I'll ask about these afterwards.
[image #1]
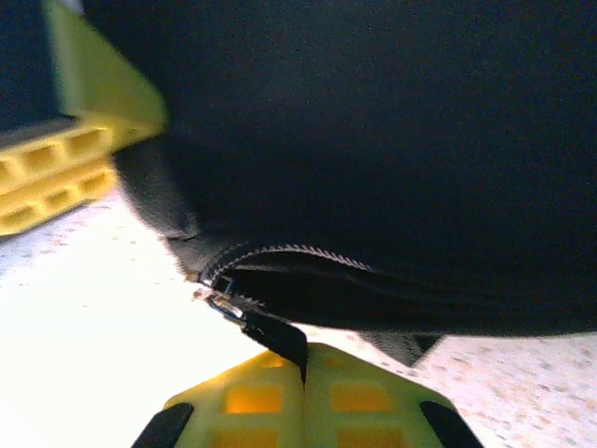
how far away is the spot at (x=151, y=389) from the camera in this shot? About 0.17 m.
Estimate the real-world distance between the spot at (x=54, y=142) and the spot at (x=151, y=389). About 0.13 m.
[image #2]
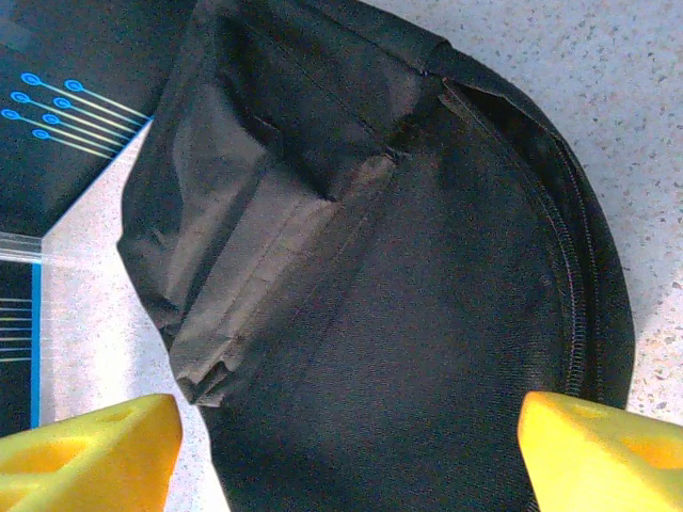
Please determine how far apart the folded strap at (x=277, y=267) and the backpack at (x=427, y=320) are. About 0.10 m.
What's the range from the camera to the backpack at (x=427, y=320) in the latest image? About 0.22 m.
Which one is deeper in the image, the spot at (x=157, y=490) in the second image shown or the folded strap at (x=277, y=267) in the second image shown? The folded strap at (x=277, y=267) in the second image shown.
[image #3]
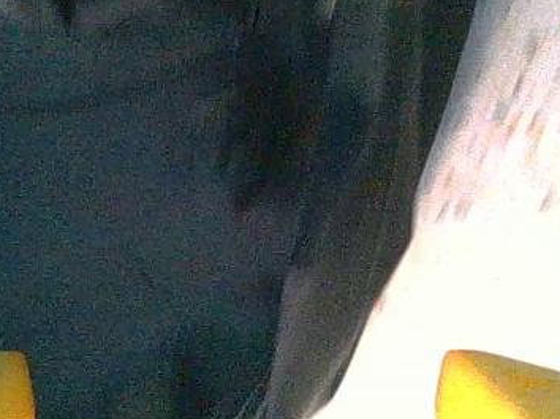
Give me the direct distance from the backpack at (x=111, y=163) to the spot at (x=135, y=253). About 0.03 m.
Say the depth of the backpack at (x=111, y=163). About 0.19 m.
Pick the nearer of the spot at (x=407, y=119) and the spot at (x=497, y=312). The spot at (x=407, y=119).
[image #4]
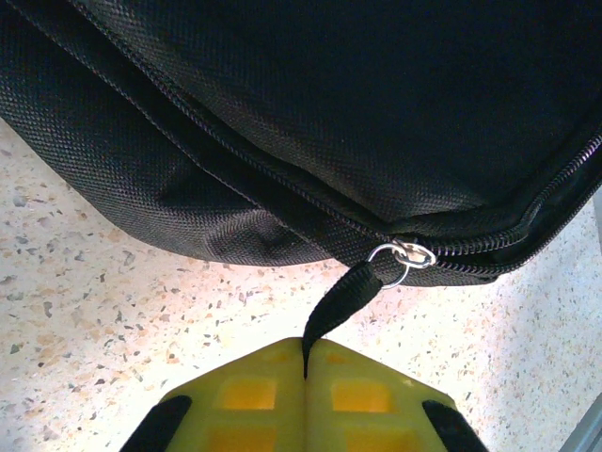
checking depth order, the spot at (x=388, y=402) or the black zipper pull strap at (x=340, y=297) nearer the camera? The spot at (x=388, y=402).
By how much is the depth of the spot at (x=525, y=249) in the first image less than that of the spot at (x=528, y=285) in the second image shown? 0.05 m.
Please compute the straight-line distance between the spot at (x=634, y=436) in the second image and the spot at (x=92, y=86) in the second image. About 0.63 m.
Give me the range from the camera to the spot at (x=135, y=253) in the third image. About 0.20 m.
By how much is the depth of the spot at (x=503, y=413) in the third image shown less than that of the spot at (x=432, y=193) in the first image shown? 0.06 m.
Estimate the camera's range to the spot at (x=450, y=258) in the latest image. About 0.09 m.
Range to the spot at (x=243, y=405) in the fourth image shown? About 0.07 m.
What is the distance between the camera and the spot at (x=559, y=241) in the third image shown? About 0.14 m.
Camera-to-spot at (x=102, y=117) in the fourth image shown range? About 0.10 m.
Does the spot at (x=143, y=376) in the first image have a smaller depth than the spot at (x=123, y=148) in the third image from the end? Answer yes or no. Yes.
